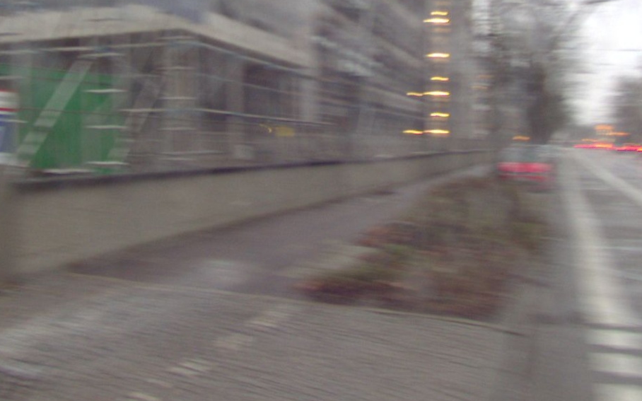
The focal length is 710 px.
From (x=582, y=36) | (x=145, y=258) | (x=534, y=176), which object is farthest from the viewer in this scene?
(x=582, y=36)

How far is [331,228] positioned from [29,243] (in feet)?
18.6

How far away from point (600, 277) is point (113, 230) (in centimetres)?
574

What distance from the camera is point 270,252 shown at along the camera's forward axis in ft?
30.4

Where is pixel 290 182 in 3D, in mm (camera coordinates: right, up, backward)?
(-620, 367, -14430)

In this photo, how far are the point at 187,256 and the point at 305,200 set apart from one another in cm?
678

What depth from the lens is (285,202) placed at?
557 inches

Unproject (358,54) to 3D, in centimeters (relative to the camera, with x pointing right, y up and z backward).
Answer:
(246, 933, -4622)

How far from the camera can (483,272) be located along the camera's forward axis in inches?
313

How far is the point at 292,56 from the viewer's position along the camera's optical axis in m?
31.7

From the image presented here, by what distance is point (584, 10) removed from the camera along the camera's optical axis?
26.7 m

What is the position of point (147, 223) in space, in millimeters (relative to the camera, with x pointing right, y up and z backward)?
(-2314, -305, -9381)

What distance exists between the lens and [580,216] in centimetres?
1464

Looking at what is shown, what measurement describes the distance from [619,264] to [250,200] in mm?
6239

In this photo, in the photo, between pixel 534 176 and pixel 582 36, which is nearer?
pixel 534 176

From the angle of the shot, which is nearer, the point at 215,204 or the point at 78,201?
the point at 78,201

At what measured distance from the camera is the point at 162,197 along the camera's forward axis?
9.70 meters

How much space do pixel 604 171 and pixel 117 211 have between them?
35.8 meters

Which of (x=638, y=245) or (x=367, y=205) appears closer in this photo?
(x=638, y=245)

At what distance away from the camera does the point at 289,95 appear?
3332 cm

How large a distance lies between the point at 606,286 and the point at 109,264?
5516 millimetres

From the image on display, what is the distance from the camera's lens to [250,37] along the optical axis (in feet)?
89.9

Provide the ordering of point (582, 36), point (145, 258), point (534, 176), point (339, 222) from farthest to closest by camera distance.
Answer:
point (582, 36) → point (534, 176) → point (339, 222) → point (145, 258)
